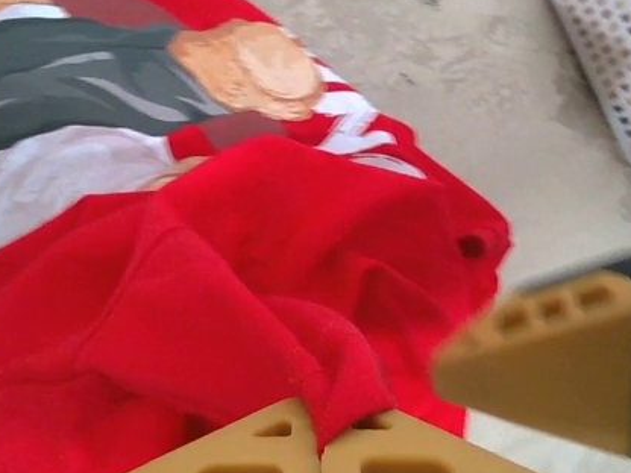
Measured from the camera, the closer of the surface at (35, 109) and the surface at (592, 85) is the surface at (35, 109).
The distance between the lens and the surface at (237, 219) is 24.2 centimetres.
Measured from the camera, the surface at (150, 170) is 24.6 centimetres away.
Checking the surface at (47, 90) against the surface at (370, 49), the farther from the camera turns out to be the surface at (370, 49).
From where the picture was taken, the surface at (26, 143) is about 23.1 centimetres away.
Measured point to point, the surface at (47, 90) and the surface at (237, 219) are 9.2 centimetres apart.
